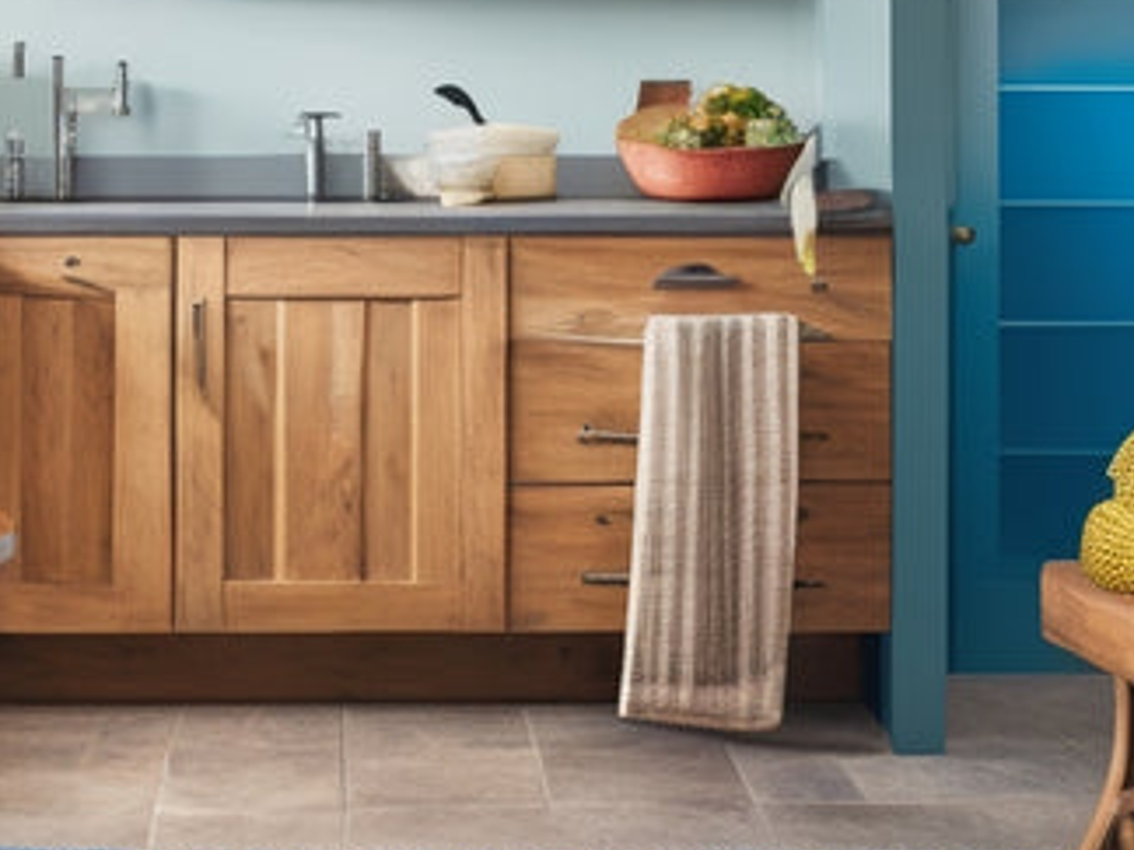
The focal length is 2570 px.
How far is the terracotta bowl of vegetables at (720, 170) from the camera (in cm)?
530.9
